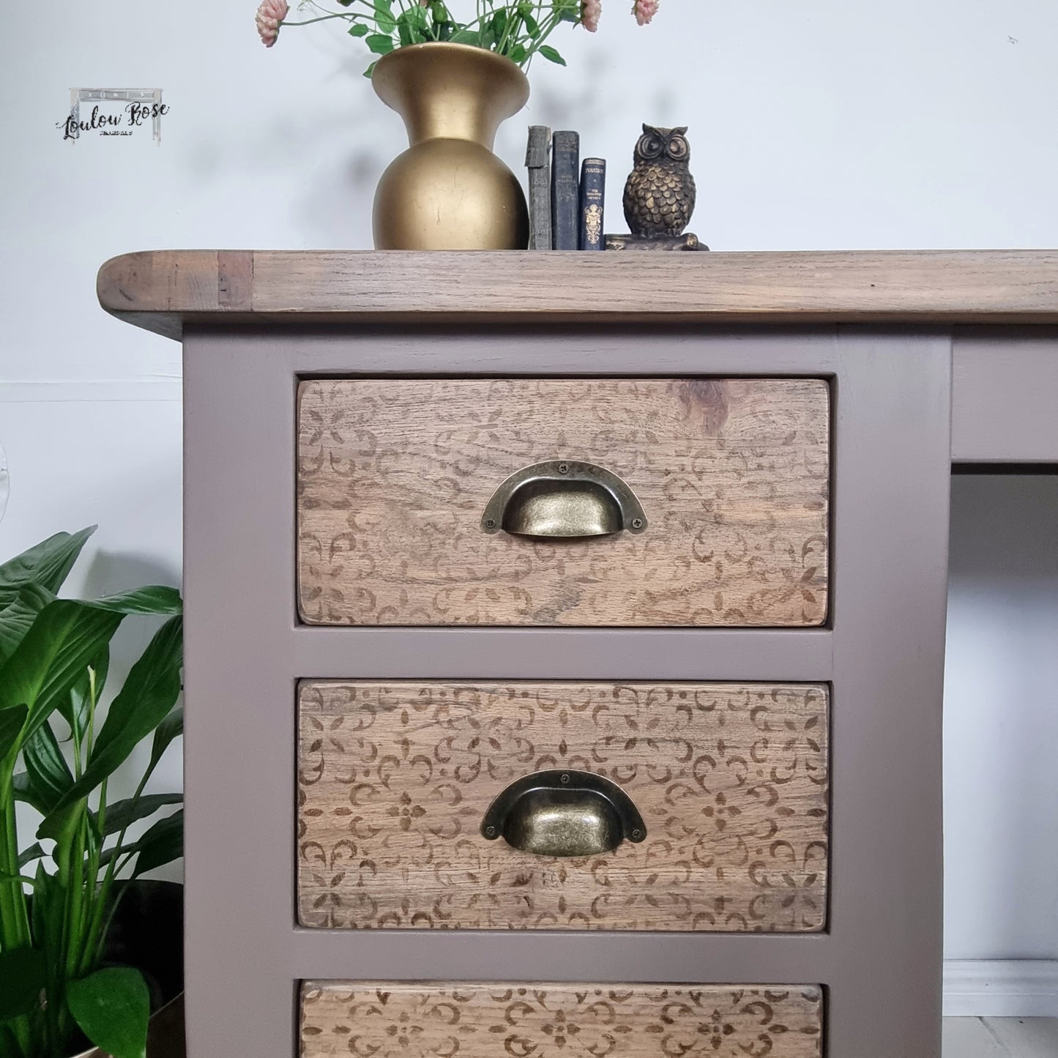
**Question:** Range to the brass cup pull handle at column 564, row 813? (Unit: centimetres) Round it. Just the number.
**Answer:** 60

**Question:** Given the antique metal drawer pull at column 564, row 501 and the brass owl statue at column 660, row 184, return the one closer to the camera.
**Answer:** antique metal drawer pull

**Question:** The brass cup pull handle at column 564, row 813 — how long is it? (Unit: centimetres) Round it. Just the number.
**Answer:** 9

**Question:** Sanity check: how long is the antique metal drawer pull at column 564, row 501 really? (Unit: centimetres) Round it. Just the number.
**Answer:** 9

